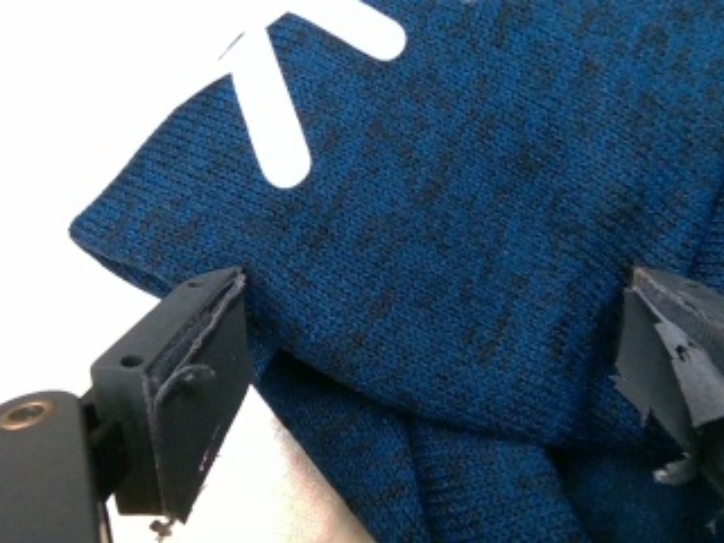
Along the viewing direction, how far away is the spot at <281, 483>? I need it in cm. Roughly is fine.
Approximately 10 cm.
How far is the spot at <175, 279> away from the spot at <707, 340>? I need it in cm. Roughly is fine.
Looks like 10 cm.
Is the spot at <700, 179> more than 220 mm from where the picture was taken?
no
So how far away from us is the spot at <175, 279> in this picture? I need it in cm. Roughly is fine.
Somewhere near 10 cm.
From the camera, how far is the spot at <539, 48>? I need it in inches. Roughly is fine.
About 5 in.
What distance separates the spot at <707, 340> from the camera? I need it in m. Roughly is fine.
Its depth is about 0.07 m.
